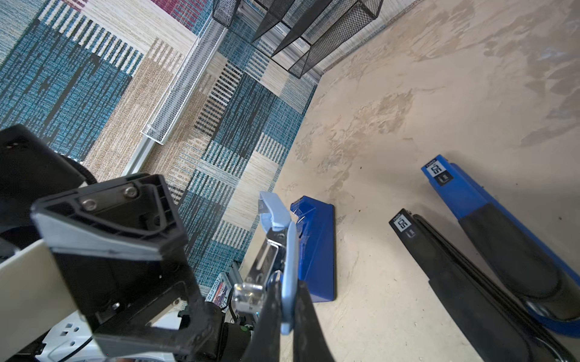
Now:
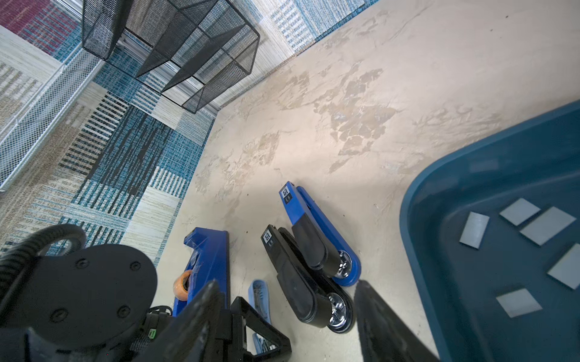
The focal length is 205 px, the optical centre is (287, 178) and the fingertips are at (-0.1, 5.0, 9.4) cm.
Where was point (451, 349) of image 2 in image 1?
out of view
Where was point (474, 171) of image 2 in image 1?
out of view
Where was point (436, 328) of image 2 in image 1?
out of view
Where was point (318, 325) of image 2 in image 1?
out of view
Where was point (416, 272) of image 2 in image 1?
out of view
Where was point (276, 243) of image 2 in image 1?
[421, 236]
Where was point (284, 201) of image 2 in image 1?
[435, 182]
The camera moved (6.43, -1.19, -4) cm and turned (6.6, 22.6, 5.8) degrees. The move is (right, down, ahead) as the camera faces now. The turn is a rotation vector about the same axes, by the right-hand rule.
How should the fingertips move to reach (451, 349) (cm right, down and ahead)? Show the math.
Same point in image 1: out of view, so can't triangulate
Estimated depth ~ 11.4 cm
Right of the camera ~ 9.2 cm
Down from the camera ~ 9.0 cm
Offset = (right, down, depth) - fingertips = (9.2, 9.0, 11.4) - (-0.1, 5.0, 9.4) = (9.3, 4.0, 2.0) cm
Between the fingers? no
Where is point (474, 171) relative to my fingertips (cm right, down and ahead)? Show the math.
Same point in image 1: out of view, so can't triangulate
Estimated depth ~ 15.5 cm
Right of the camera ~ 14.3 cm
Down from the camera ~ -0.5 cm
Offset = (right, down, depth) - fingertips = (14.3, -0.5, 15.5) - (-0.1, 5.0, 9.4) = (14.4, -5.5, 6.1) cm
Between the fingers? no
